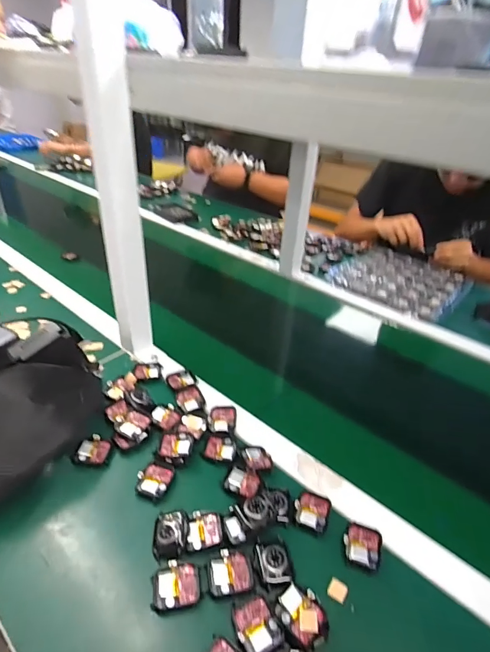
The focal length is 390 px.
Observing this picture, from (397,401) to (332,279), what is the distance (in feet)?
1.26

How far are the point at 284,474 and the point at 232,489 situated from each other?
68 millimetres

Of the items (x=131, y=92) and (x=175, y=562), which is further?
(x=131, y=92)

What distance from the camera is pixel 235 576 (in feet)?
1.23

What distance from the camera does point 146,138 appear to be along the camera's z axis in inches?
81.87

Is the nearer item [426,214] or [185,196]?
[426,214]

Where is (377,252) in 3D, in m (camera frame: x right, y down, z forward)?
(0.375, -0.208, 1.097)

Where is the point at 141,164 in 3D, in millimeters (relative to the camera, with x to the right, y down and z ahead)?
(-574, -900, 2160)

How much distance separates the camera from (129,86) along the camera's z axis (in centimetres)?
46.2

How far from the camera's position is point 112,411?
0.54m

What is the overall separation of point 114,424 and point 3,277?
55.3cm

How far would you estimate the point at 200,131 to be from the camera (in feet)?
4.27

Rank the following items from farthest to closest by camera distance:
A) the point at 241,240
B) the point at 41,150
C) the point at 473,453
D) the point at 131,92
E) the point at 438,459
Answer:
the point at 41,150
the point at 241,240
the point at 438,459
the point at 473,453
the point at 131,92

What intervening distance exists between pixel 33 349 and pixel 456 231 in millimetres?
1246

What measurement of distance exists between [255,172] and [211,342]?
3.123ft

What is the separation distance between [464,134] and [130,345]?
0.54 meters

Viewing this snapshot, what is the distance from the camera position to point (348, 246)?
1141 mm

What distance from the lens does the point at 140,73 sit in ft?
1.47

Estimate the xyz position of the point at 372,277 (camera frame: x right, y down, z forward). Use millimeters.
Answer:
(314, -118, 954)

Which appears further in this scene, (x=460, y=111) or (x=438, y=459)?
(x=438, y=459)

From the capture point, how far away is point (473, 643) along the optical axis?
358mm

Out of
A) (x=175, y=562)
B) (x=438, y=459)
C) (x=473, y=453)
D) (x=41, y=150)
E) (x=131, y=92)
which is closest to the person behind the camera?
(x=175, y=562)

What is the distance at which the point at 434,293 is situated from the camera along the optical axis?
910 mm
